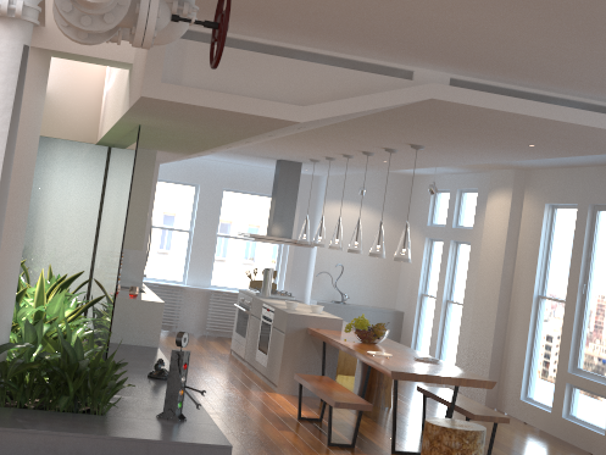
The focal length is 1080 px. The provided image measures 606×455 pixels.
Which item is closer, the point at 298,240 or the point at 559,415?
the point at 559,415

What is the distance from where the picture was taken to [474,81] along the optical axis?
6318mm

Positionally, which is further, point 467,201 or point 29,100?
point 467,201

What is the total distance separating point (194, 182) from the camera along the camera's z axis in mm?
15783

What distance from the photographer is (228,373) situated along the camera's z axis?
1214cm

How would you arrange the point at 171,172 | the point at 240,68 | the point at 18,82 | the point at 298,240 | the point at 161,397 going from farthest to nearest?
the point at 171,172 > the point at 298,240 > the point at 161,397 > the point at 240,68 > the point at 18,82

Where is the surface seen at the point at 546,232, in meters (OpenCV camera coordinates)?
(2.63, 0.05, 11.57)

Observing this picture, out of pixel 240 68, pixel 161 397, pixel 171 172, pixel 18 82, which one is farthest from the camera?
pixel 171 172

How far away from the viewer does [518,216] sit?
1217cm

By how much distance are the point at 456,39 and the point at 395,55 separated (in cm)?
73

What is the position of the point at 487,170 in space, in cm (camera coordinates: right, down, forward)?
(221, -69, 1287)

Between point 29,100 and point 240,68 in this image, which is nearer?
point 240,68

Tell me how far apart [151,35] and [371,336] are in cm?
729

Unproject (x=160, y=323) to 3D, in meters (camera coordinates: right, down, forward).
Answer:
(-1.38, 0.93, 10.64)

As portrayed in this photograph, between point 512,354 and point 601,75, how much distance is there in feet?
21.9

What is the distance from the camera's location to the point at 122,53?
682 centimetres

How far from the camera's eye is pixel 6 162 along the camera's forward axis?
290 cm

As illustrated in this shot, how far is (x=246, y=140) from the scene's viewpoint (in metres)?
8.61

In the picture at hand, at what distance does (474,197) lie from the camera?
541 inches

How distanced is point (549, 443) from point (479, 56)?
566 cm

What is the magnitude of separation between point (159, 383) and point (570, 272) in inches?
180

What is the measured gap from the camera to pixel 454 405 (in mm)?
8835

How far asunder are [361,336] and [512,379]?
243cm
